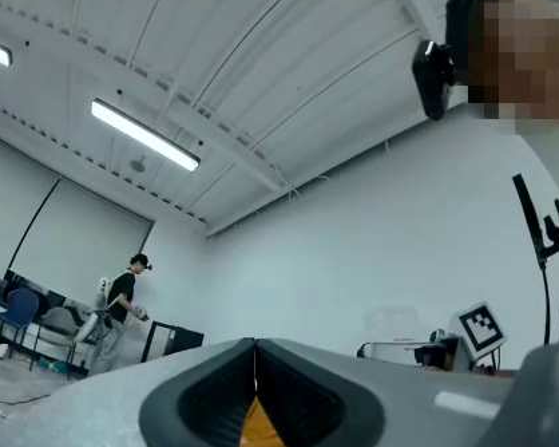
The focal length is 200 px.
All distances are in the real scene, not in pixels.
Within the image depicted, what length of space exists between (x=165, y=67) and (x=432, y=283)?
8.687 feet

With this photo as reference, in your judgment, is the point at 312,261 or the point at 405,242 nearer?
the point at 405,242

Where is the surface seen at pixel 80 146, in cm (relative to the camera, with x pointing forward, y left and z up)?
(214.6, 293.2, 125.4)

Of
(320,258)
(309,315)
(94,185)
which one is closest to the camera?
(309,315)

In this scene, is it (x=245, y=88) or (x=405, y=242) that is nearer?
(x=405, y=242)

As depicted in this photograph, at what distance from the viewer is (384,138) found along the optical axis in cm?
170.5

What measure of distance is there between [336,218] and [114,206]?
11.156 feet

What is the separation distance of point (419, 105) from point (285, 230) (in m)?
1.806

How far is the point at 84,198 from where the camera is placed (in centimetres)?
242.4

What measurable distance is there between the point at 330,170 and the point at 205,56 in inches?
64.96

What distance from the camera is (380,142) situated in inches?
68.45

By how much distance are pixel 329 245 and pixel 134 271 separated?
2333mm

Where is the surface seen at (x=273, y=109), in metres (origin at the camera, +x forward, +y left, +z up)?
(1.794, 0.038, 1.077)

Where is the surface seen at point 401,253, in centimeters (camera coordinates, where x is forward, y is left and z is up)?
(128.8, -83.7, -19.2)

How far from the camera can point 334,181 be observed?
82.47 inches

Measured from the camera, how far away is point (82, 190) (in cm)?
241.9

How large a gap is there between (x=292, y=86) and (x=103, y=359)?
3.382 meters

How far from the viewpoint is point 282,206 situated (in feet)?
8.343

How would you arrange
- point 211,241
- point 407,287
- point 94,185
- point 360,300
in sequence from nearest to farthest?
point 407,287 < point 360,300 < point 94,185 < point 211,241

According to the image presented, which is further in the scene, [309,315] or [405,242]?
[309,315]

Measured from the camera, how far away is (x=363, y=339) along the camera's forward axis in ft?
3.819

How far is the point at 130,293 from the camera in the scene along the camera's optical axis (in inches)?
76.53

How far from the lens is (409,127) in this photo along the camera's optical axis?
170.4cm
